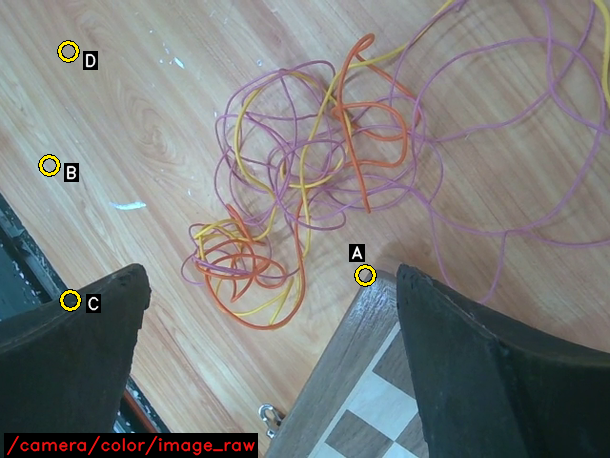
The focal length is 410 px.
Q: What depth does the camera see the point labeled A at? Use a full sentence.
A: The point labeled A lies at roughly 9.2 inches from the camera.
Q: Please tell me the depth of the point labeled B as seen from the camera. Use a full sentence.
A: Looking through the camera, the point labeled B is about 12.0 inches away.
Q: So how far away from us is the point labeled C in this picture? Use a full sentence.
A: The point labeled C lies at roughly 4.1 inches from the camera.
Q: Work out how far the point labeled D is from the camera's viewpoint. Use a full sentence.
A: From the viewpoint of this photo, the point labeled D is 10.6 inches away.
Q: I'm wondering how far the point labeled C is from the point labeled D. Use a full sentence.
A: As the crow flies, the point labeled D to the point labeled C is 9.4 inches.
